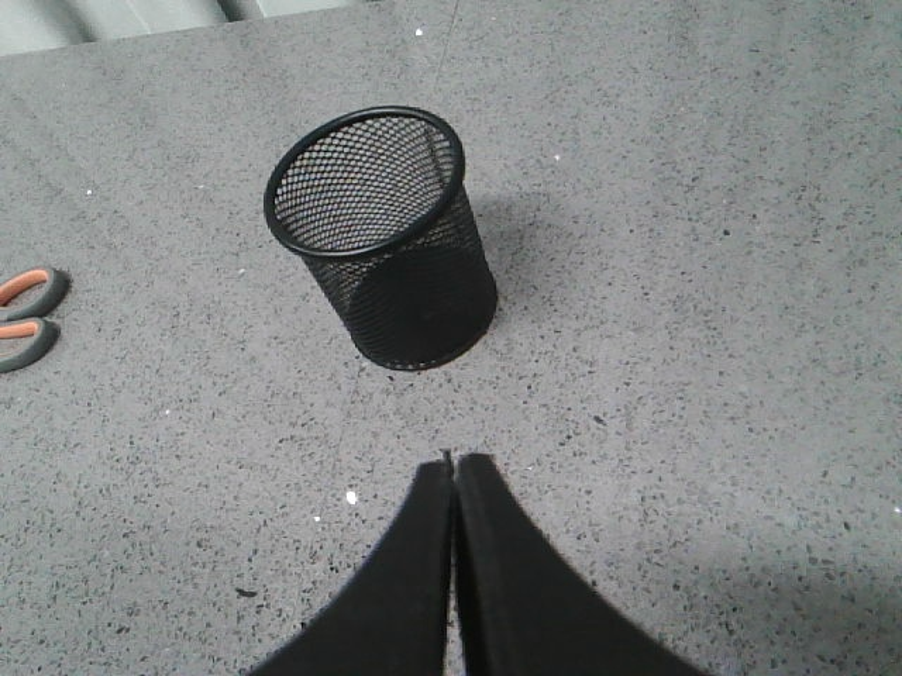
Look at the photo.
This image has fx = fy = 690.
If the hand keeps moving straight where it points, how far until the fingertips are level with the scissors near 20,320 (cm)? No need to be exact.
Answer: 31 centimetres
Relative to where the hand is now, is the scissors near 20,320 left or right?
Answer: left
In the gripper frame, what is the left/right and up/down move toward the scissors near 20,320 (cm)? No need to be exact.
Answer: 27 centimetres left / 8 centimetres down
